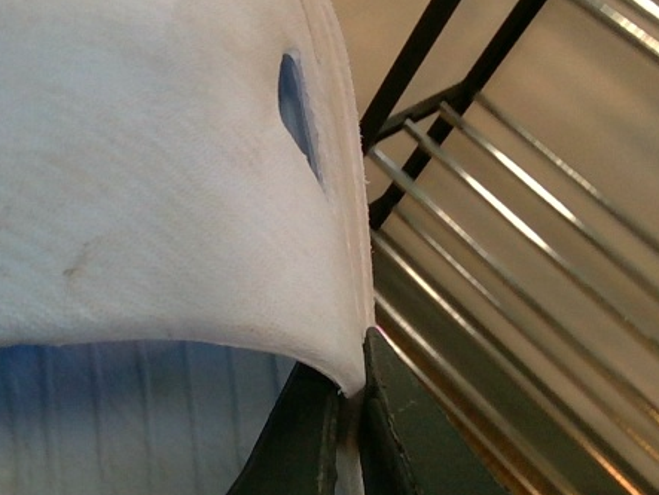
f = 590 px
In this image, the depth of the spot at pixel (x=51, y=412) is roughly 11.8 cm.
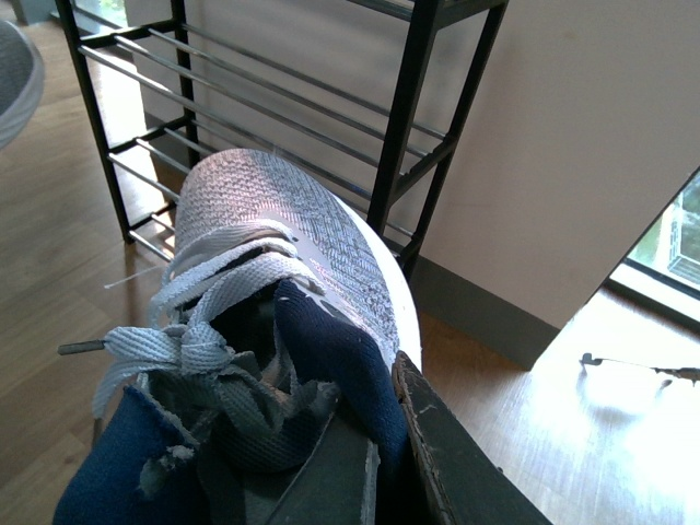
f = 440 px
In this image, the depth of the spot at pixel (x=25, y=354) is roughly 68.6 cm.
